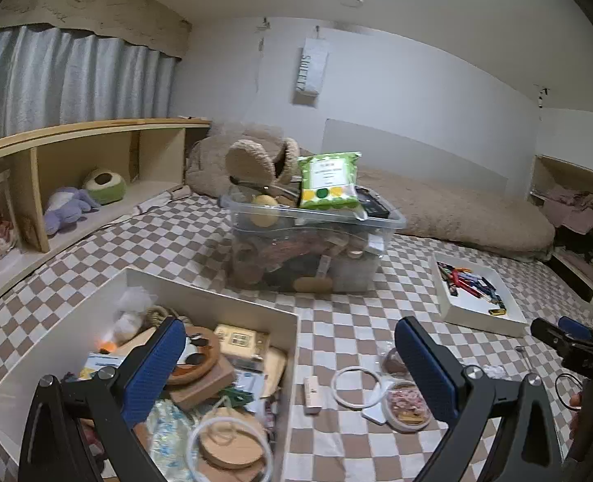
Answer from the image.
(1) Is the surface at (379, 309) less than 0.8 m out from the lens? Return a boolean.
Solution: true
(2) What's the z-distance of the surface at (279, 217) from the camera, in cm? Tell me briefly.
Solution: The depth of the surface at (279, 217) is 46.2 cm.
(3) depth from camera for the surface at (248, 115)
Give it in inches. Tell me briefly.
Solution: Along the camera's viewing axis, the surface at (248, 115) is 45.9 in out.
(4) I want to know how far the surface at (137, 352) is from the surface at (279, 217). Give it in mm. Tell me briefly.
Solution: Between the surface at (137, 352) and the surface at (279, 217), the distance is 399 mm.
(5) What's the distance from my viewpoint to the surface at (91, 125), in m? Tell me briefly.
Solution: The surface at (91, 125) appears at a camera distance of 0.420 m.
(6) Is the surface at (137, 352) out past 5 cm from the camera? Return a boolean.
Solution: true
